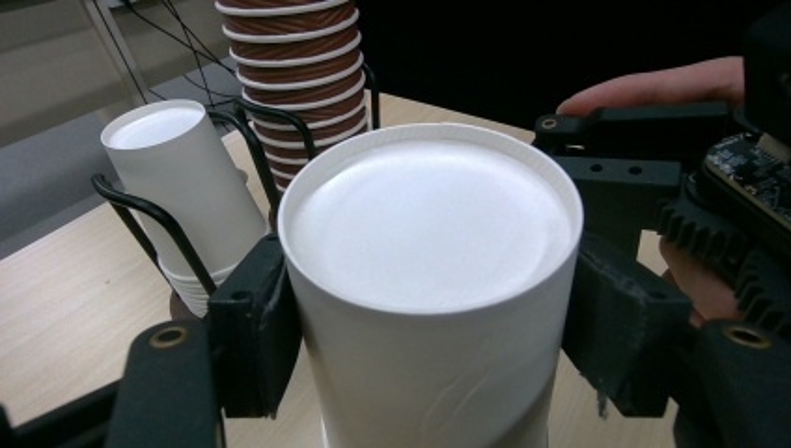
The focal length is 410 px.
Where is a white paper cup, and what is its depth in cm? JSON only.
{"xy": [430, 217], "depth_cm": 7.9}
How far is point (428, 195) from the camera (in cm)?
8.3
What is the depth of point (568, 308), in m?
0.080
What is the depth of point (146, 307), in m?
0.310
